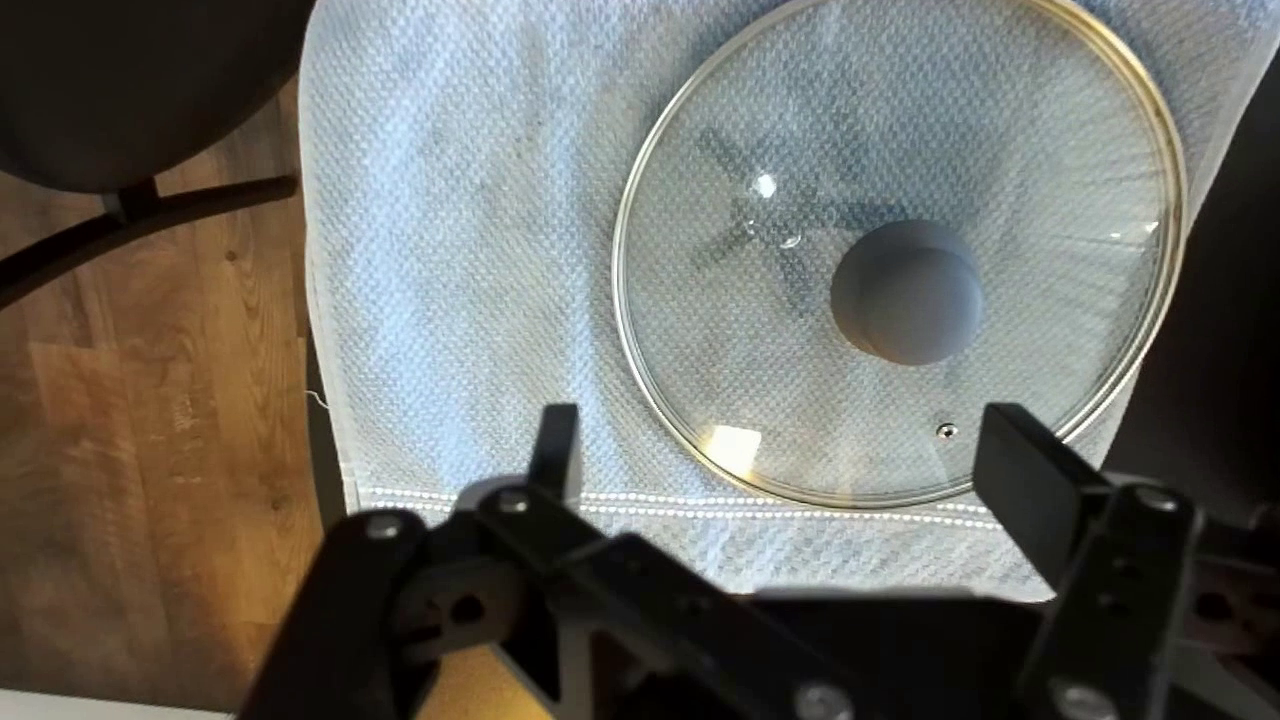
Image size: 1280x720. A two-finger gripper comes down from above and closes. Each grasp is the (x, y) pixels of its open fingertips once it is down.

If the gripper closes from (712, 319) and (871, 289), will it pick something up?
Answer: No

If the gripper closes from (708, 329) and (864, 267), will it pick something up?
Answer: No

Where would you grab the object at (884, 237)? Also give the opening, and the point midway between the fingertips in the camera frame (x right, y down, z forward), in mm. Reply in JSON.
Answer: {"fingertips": [[828, 353], [977, 228]], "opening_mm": 83, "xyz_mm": [115, -31, 329]}

